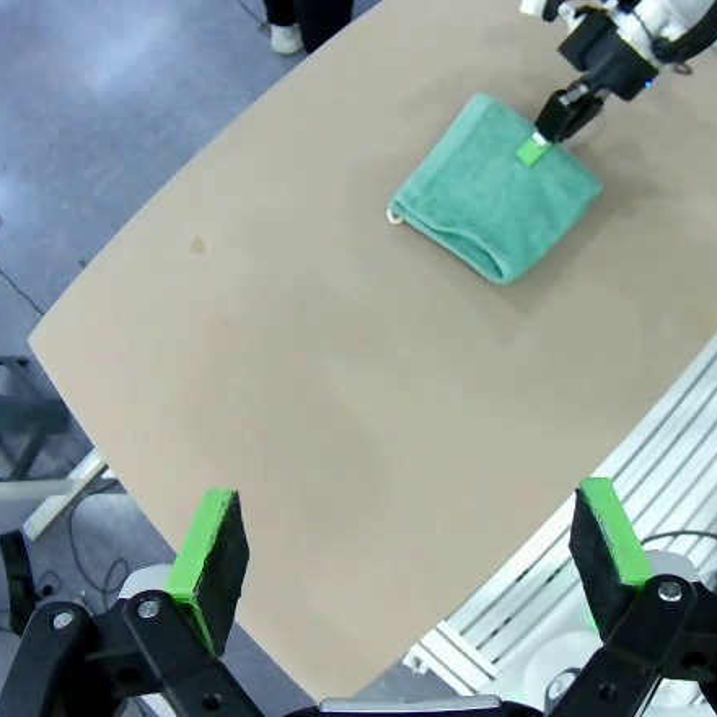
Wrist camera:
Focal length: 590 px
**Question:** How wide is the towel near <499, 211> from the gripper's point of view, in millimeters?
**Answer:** About 171mm.

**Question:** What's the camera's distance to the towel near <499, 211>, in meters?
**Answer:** About 0.625m.

